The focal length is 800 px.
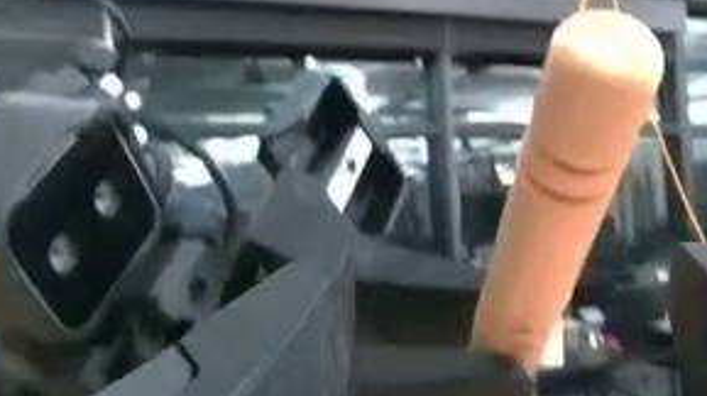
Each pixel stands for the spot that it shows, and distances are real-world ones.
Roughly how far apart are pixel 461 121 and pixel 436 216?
0.506m

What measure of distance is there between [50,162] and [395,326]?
0.296 ft

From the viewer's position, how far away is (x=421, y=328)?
195 mm

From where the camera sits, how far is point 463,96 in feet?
13.215

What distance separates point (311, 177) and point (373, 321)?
5.4 cm

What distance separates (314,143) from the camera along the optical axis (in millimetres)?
259

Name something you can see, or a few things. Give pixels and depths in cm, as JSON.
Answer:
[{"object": "handle", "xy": [571, 172], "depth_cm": 12.4}]

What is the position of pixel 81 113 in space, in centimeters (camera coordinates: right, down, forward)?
(-6.6, -2.1, 20.4)

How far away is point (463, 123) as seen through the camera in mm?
4028

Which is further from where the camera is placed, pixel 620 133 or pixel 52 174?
pixel 52 174

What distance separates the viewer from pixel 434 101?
156.85 inches

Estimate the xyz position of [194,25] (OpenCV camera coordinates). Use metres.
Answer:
(-0.673, -0.749, 3.459)

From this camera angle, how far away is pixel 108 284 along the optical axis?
215mm

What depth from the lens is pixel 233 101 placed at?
3632mm

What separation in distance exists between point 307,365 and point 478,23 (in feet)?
12.978

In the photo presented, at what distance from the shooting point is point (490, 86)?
4.082m

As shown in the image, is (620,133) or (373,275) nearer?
(620,133)

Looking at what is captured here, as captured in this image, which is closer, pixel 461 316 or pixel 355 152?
pixel 461 316
